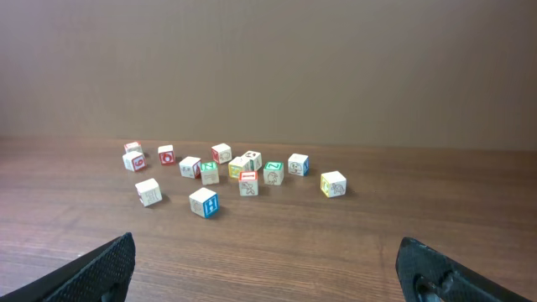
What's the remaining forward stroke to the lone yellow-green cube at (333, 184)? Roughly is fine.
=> That'd be 12 in.
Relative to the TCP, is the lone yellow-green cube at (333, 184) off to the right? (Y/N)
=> Y
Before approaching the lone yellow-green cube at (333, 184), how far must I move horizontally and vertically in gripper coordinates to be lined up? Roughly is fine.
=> Go 4 in to the right and 6 in down.
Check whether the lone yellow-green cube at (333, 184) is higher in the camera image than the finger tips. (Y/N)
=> Y.
